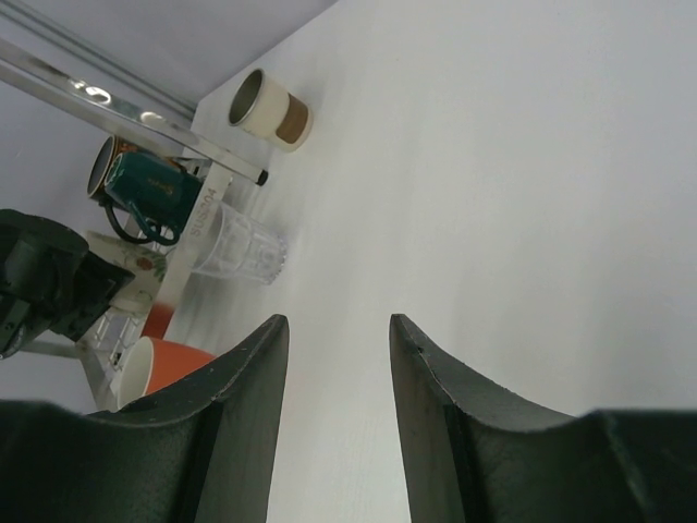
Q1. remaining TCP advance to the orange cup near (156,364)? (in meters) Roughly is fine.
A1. Along the gripper's pointing direction, the orange cup near (156,364) lies ahead of the fingertips by 0.11 meters.

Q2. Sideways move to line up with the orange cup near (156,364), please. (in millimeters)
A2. The arm's lateral step to align the jaws with the orange cup near (156,364) is 186 millimeters to the left.

